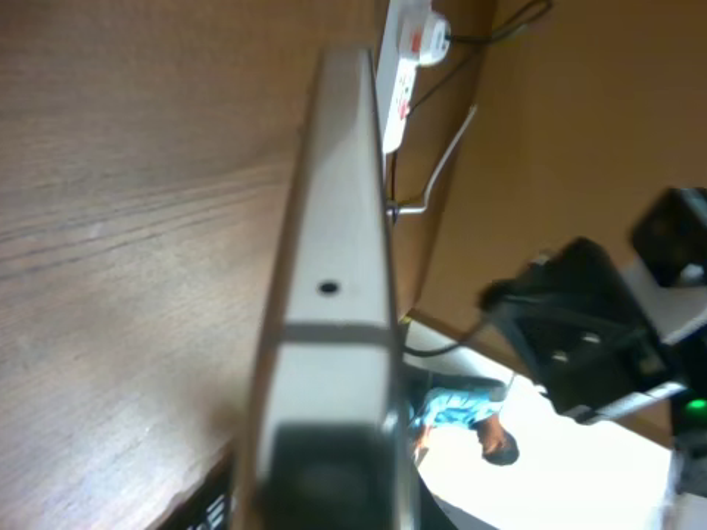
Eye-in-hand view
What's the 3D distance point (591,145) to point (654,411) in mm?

500 millimeters

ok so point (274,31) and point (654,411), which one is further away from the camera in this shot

Point (654,411)

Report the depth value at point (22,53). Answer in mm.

220 millimeters

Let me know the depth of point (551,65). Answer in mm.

798 millimeters

